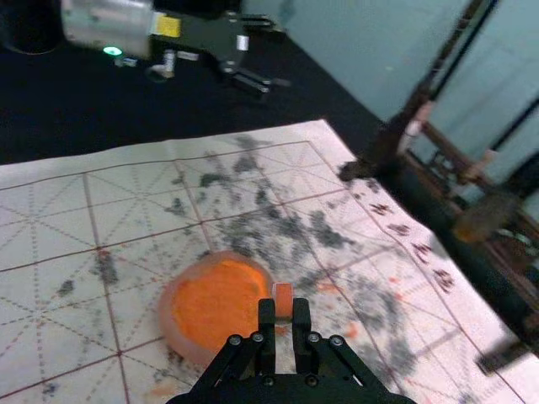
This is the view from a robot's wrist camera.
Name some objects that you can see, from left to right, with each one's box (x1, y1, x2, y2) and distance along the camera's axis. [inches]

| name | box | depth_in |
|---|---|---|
| orange round dish | [159, 252, 271, 365] | 11.0 |
| hanging calligraphy brush | [448, 96, 539, 198] | 12.3 |
| hanging calligraphy brush | [453, 152, 539, 243] | 11.1 |

